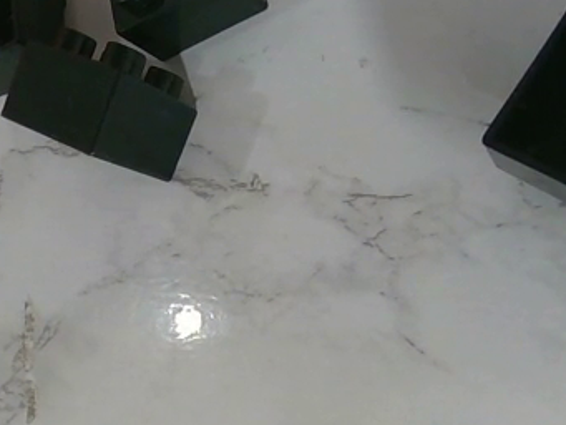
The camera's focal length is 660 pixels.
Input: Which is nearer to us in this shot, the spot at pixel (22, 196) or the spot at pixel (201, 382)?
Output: In this photo, of the spot at pixel (22, 196) and the spot at pixel (201, 382), the one closer to the camera is the spot at pixel (201, 382).
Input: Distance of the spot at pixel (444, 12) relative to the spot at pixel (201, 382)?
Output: The vector from the spot at pixel (201, 382) to the spot at pixel (444, 12) has a length of 10 cm.
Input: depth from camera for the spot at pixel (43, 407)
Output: The range from the camera to the spot at pixel (43, 407) is 17 cm.
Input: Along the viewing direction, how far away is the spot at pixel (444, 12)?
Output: From the lens, the spot at pixel (444, 12) is about 14 cm away.
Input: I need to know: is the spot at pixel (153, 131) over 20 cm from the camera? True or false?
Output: False
